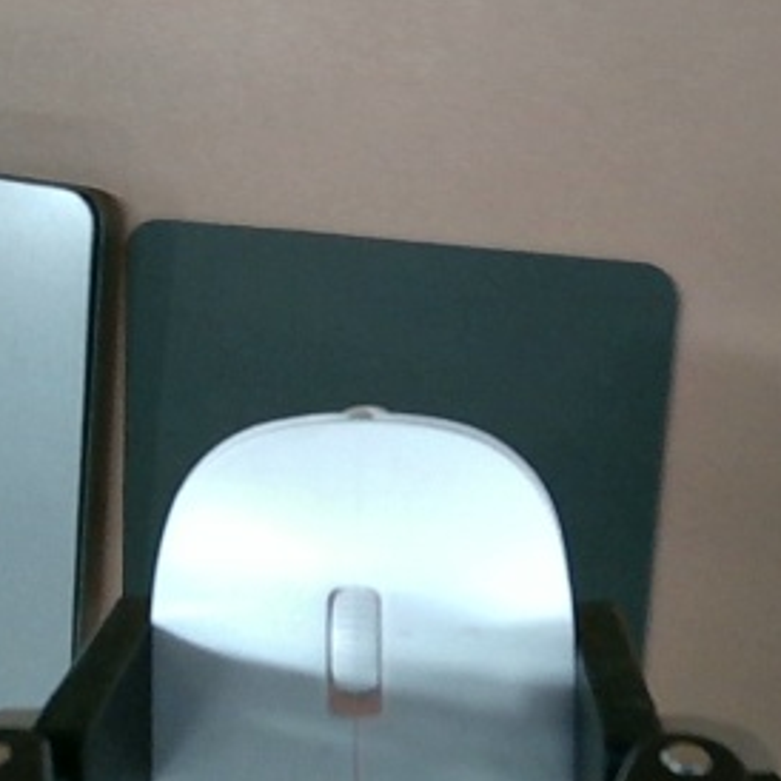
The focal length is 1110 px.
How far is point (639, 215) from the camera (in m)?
0.294
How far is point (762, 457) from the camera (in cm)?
29.6
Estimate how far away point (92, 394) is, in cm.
32.9
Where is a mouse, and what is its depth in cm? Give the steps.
Position in the image: (363, 617)
Edge pixels: (152, 676), (574, 676)
Size in pixels = 574 - 152 = 422 px
Physical size ~ 5.3 cm
Depth = focal length * physical size / size in pixels = 1110 * 5.3 / 422 = 13.9 cm
